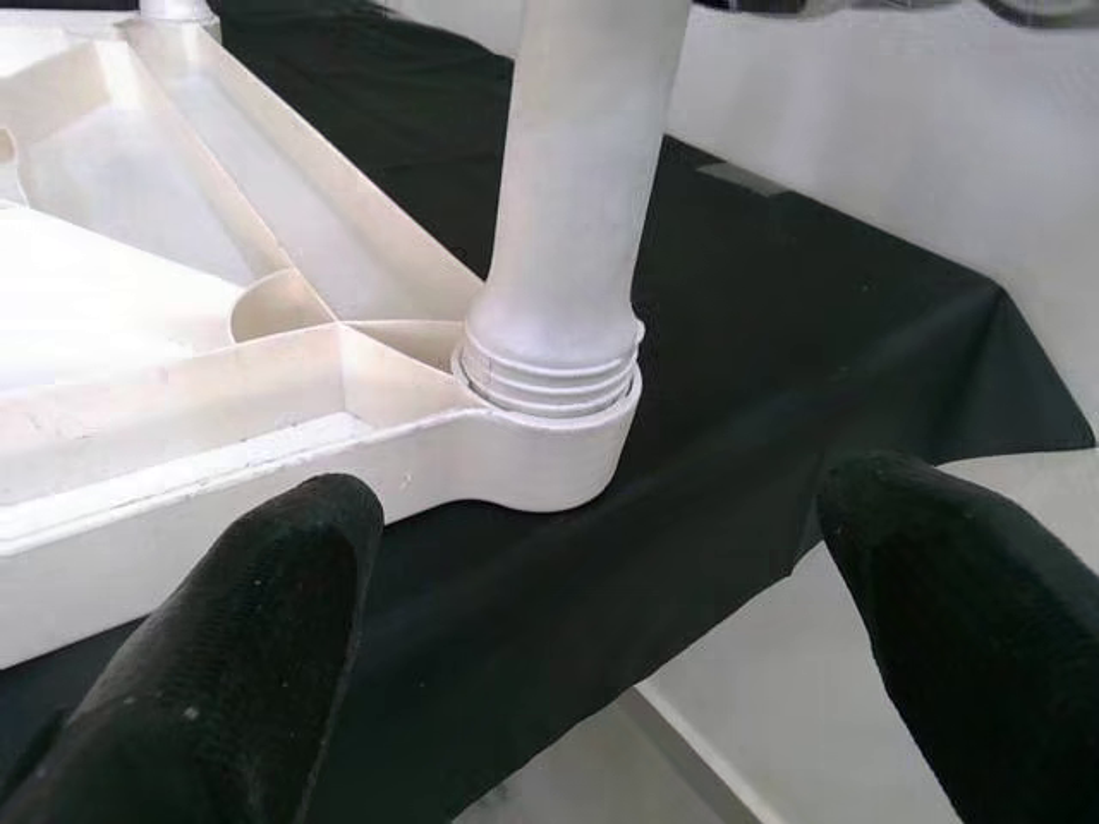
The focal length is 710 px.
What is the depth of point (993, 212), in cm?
44.1
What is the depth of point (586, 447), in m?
0.206
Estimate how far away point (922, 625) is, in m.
0.077
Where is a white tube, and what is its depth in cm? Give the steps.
Location: (552, 325)
Edge pixels: (503, 188), (645, 213)
Apparent span = √((645 − 503)² + (213 − 188)²) = 144 px
True span ≈ 3.7 cm
Depth = focal length × true span ÷ apparent span = 710 × 3.7 ÷ 144 = 18.2 cm
